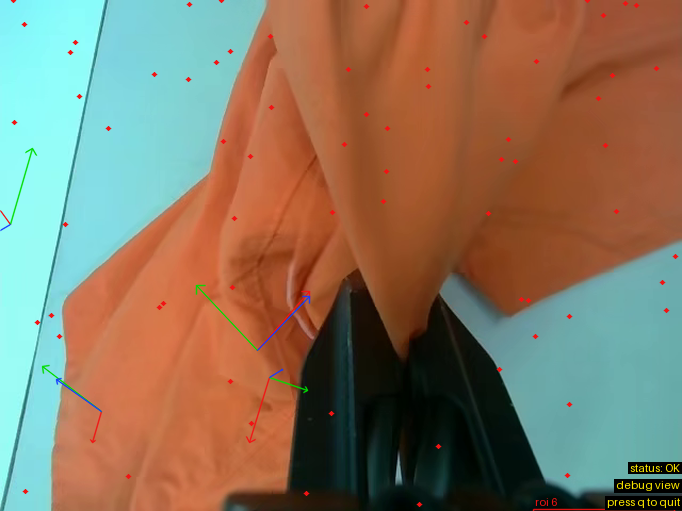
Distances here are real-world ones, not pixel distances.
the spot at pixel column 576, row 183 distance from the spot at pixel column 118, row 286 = 9.0 inches
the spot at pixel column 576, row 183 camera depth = 7.0 inches
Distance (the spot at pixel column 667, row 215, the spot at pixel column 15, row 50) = 17.0 inches
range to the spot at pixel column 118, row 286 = 8.6 inches
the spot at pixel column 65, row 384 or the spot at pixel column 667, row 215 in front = the spot at pixel column 667, row 215
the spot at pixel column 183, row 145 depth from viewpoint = 9.6 inches
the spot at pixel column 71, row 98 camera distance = 11.1 inches
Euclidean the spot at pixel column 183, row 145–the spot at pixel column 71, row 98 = 4.3 inches
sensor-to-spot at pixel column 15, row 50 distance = 12.3 inches
